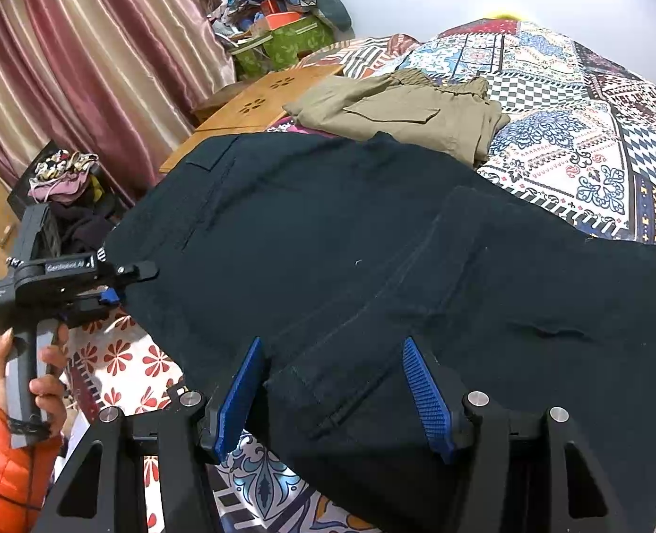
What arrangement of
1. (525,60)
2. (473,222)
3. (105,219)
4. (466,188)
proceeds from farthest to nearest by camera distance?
(105,219) > (525,60) > (466,188) > (473,222)

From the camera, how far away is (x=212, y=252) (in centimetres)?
21.6

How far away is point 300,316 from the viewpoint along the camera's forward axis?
0.529ft

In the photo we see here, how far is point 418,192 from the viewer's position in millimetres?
191

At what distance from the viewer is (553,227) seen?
0.14 meters

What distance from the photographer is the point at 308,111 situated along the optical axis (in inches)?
14.38

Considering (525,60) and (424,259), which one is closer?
(424,259)

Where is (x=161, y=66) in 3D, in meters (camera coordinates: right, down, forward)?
(-0.923, -1.111, 1.138)

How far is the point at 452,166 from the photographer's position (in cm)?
20.2

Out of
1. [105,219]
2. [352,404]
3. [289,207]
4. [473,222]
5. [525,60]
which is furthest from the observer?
[105,219]

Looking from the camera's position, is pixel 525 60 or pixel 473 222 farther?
pixel 525 60

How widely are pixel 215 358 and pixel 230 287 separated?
52 mm

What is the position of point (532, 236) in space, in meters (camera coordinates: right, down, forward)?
(0.119, -0.018, 0.140)

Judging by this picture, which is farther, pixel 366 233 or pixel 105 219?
pixel 105 219

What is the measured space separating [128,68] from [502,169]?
1724 millimetres

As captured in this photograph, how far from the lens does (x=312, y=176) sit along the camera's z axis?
0.23 metres

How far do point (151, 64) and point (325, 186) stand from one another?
5.493 ft

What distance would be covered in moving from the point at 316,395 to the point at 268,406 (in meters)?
0.02

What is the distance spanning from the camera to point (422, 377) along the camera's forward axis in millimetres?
91

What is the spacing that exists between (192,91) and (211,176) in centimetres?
153.8

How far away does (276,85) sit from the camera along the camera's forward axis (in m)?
0.73

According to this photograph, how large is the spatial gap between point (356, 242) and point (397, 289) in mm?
45

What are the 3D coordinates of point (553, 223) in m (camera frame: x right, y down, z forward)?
(0.140, -0.027, 0.141)
